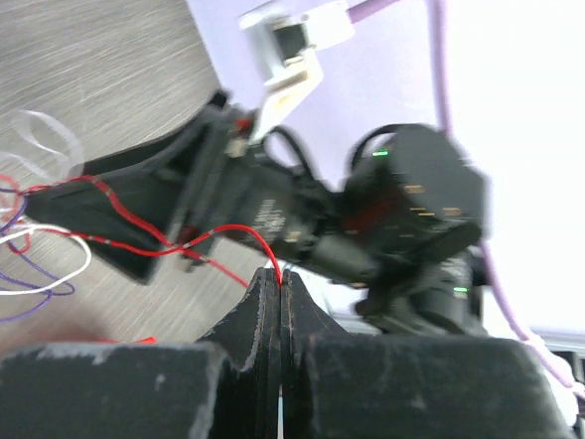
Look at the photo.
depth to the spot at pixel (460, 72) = 0.53 m.
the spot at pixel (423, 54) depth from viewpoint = 0.54 m.
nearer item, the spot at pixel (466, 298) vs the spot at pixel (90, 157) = The spot at pixel (466, 298).
